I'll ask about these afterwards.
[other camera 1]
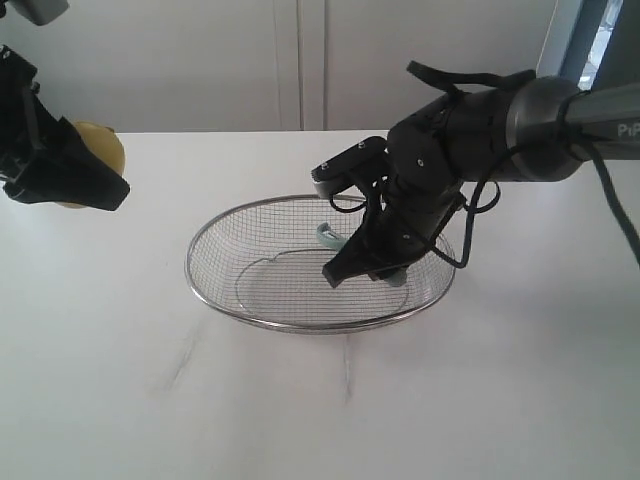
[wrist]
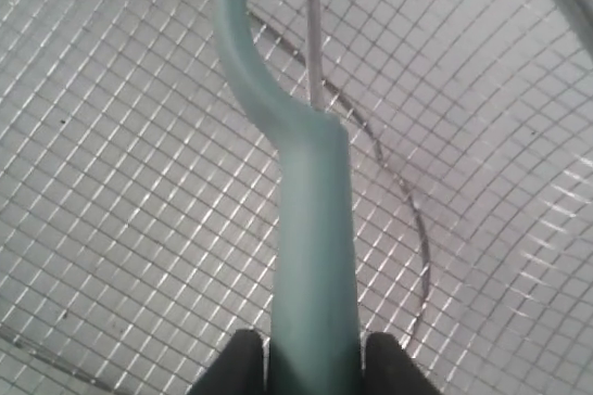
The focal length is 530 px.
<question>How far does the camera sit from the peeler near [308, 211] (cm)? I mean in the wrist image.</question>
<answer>10.9cm</answer>
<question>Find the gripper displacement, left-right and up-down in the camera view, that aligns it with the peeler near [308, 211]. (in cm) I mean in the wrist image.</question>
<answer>0.0cm to the left, 3.8cm up</answer>
